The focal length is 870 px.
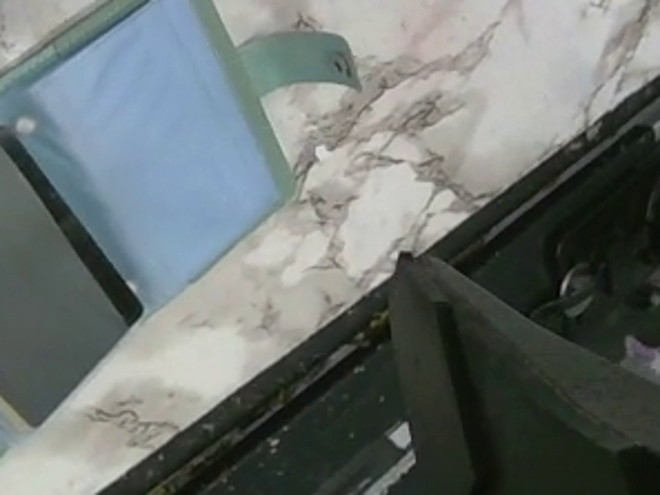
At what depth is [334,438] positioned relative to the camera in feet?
1.331

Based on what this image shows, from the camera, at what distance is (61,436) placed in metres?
0.305

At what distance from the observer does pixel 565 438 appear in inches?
3.27

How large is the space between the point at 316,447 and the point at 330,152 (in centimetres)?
13.5

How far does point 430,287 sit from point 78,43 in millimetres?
176

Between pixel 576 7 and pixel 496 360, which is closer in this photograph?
pixel 496 360

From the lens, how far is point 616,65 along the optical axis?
1.574ft

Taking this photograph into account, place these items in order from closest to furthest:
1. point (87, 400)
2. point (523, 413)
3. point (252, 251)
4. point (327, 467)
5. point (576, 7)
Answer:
1. point (523, 413)
2. point (87, 400)
3. point (252, 251)
4. point (327, 467)
5. point (576, 7)

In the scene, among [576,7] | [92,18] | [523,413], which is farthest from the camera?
[576,7]

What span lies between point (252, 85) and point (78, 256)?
3.55 inches

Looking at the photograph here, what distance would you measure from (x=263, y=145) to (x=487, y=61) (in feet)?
0.458

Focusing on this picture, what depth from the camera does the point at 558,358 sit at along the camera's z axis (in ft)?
0.330

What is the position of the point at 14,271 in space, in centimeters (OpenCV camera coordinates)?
(-9.7, 0.8, 25.9)

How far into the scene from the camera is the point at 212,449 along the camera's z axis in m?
0.361

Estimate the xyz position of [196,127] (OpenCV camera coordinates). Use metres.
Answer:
(-0.046, -0.042, 0.297)

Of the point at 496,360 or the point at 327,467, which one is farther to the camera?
the point at 327,467

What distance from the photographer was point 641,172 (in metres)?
0.507

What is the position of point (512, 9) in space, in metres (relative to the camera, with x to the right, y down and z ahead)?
(0.084, -0.111, 0.410)

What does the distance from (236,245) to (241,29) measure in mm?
83

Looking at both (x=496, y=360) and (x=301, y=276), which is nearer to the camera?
(x=496, y=360)

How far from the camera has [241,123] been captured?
0.311 meters

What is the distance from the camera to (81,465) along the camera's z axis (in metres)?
0.315
